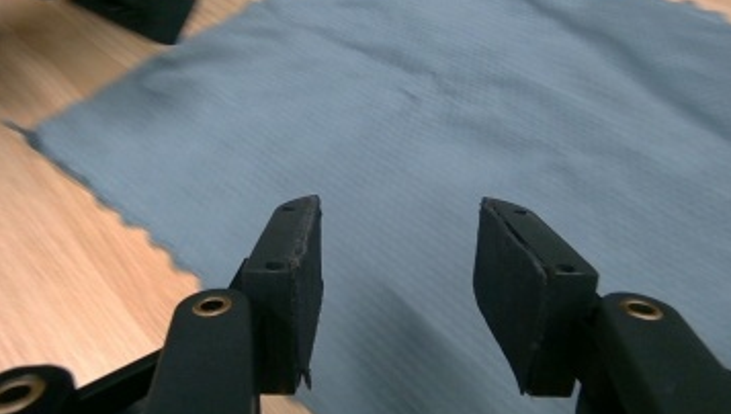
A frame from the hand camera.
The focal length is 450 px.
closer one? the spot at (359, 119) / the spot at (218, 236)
The spot at (218, 236) is closest.
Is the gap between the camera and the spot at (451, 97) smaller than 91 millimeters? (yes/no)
no
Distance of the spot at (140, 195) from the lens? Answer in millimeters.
Depth: 158 millimeters.
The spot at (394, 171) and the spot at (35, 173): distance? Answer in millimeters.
About 134 millimeters.
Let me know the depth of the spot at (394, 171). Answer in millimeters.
160 millimeters, roughly.
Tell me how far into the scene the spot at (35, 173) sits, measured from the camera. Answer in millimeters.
Approximately 166 millimeters.
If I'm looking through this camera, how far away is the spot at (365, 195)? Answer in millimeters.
Depth: 154 millimeters.
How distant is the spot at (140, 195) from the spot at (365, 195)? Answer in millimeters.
roughly 80 millimeters
